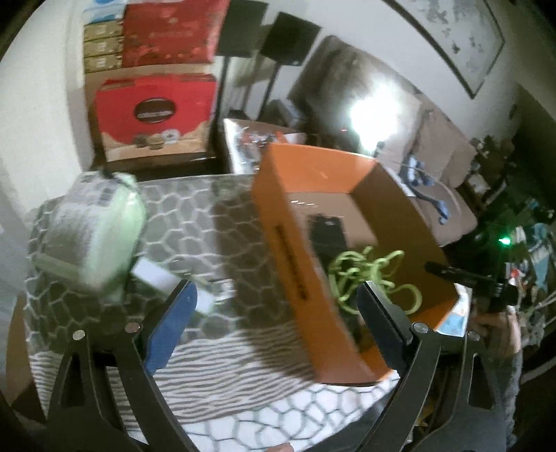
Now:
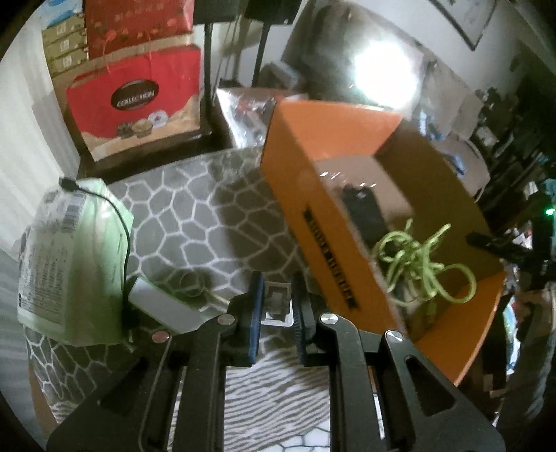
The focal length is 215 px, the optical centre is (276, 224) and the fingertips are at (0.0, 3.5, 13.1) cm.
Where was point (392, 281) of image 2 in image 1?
[346, 292]
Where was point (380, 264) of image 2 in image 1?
[336, 277]
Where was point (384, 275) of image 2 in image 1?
[336, 285]
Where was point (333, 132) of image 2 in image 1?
[312, 171]
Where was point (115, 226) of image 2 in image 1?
[137, 212]
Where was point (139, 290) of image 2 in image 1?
[142, 266]
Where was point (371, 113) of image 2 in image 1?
[350, 158]
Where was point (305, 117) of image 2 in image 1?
[290, 157]
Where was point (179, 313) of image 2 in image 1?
[174, 285]
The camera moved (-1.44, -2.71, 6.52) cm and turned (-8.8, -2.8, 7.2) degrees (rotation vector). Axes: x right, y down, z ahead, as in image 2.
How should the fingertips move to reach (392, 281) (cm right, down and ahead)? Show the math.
In image 1: (346, 292)
Lens distortion: too large to triangulate
Depth ≈ 21.4 cm
Right of the camera ≈ 13.3 cm
Down from the camera ≈ 6.5 cm
Offset = (right, down, depth) - fingertips = (13.3, 6.5, 21.4) - (0.0, 3.5, 13.1) = (13.3, 3.0, 8.3) cm
Between the fingers? no
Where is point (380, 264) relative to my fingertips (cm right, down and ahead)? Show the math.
In image 1: (336, 277)
Lens distortion: too large to triangulate
Depth ≈ 21.9 cm
Right of the camera ≈ 11.8 cm
Down from the camera ≈ 4.5 cm
Offset = (right, down, depth) - fingertips = (11.8, 4.5, 21.9) - (0.0, 3.5, 13.1) = (11.8, 1.0, 8.8) cm
Between the fingers? no
